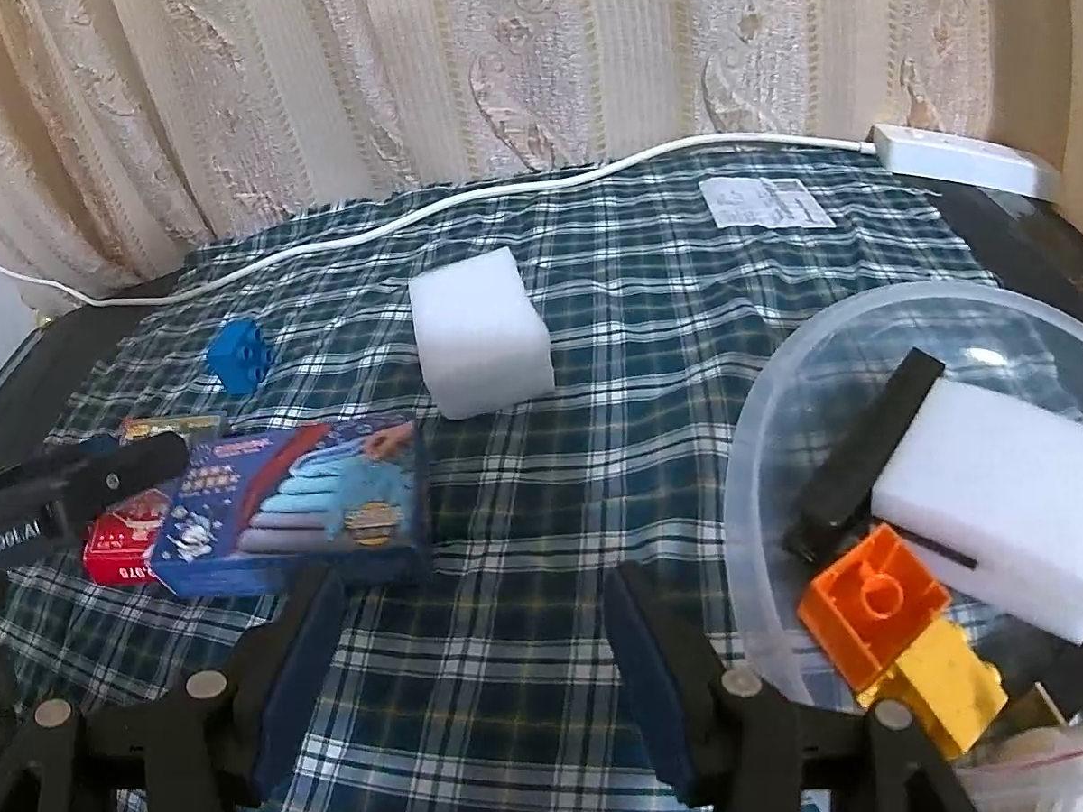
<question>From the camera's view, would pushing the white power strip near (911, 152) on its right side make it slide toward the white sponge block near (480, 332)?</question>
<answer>yes</answer>
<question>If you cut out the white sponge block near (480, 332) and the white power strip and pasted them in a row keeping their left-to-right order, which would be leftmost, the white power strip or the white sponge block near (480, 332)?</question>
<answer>the white sponge block</answer>
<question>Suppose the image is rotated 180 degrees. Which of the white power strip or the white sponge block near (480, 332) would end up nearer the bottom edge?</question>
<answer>the white power strip</answer>
